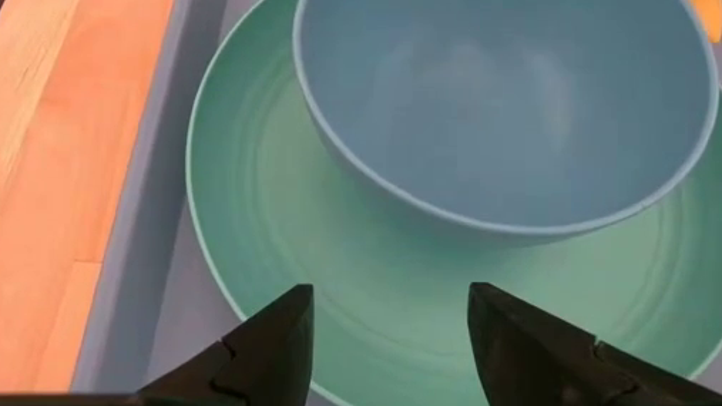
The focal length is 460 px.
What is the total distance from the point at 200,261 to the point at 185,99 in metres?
0.09

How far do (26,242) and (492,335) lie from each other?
0.733 ft

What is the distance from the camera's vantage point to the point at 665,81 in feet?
0.57

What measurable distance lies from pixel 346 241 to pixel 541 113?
10.6cm

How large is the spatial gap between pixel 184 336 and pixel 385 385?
0.299 ft

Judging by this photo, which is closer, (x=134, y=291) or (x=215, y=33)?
(x=134, y=291)

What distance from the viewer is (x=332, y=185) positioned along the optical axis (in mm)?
222

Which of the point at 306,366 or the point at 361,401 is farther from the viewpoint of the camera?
the point at 361,401

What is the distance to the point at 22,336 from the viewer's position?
196 millimetres

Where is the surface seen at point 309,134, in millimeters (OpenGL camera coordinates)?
(-26, 34, -231)

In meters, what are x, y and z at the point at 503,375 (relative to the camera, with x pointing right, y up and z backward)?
(0.027, -0.033, -0.087)

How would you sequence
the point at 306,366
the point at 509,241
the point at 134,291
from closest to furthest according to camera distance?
the point at 306,366, the point at 509,241, the point at 134,291

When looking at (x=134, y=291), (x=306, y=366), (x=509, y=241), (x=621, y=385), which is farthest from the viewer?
(x=134, y=291)

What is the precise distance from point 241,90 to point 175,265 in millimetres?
90

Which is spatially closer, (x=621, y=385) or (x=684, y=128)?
(x=621, y=385)

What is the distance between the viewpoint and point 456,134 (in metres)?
0.22

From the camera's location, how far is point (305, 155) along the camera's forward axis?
22.7 centimetres

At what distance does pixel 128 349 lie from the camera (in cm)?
18.9

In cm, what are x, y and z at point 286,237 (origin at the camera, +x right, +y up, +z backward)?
(-3.4, -1.6, -20.7)

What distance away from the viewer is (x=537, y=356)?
0.07 meters

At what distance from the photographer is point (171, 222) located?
218mm

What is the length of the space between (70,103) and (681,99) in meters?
0.28

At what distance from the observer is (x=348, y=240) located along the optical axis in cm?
21.3
